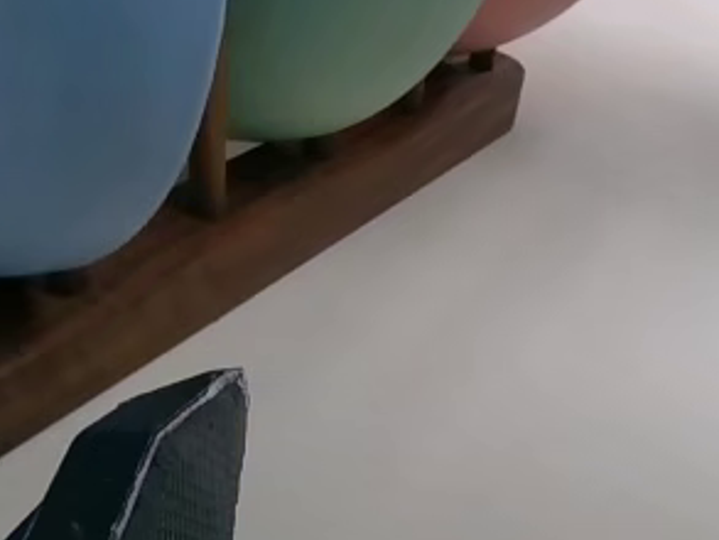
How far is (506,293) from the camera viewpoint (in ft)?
0.766

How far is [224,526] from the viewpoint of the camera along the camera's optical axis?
0.312 feet

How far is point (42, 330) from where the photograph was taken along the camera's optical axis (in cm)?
17.9

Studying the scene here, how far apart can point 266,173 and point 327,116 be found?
20 mm

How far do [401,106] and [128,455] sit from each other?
7.96 inches

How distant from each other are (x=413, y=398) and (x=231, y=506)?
0.104m

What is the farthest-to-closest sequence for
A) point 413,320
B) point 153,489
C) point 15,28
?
point 413,320
point 15,28
point 153,489

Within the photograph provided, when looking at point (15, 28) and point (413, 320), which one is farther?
point (413, 320)

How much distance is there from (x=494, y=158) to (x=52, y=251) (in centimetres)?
15.7

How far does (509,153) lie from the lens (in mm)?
288

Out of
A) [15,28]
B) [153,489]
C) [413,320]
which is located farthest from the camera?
[413,320]

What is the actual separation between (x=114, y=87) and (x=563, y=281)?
140 millimetres

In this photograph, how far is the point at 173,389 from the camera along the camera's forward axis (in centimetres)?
9.3

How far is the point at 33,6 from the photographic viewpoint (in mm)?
122

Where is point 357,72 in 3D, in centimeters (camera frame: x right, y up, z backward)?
(0.0, 4.2, -21.1)

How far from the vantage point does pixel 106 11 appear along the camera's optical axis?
0.407ft

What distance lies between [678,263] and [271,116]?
0.113 meters

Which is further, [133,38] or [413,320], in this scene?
[413,320]

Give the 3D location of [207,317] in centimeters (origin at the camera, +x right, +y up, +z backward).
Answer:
(-3.3, -1.1, -21.2)

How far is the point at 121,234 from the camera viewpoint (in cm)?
16.1

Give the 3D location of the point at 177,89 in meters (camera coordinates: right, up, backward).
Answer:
(-0.025, 0.025, -0.135)

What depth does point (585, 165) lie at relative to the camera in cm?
28.7

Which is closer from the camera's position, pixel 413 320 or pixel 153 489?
pixel 153 489
